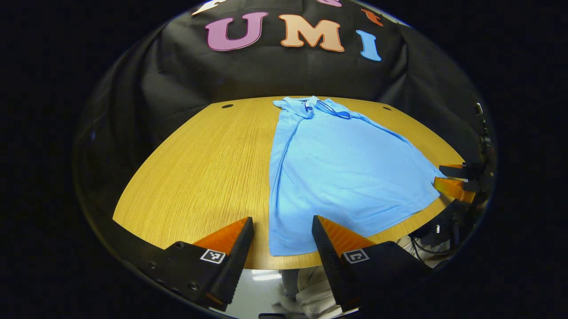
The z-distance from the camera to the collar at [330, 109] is 405 millimeters.
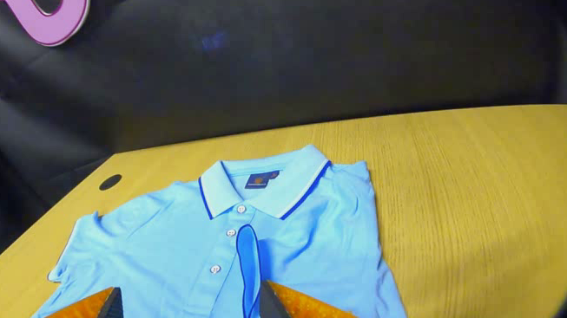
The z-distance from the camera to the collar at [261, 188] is 347 millimeters.
